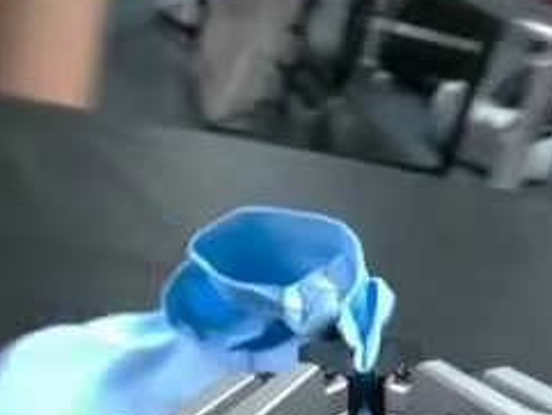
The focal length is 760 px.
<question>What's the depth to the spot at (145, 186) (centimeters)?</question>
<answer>approximately 50.3 centimeters</answer>
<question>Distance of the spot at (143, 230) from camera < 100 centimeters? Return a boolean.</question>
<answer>true</answer>
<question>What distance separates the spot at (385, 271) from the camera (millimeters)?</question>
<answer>approximately 486 millimeters</answer>
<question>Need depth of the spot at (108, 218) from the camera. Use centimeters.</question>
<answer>approximately 45.9 centimeters</answer>
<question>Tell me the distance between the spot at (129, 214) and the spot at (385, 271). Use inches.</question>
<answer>approximately 6.5 inches</answer>
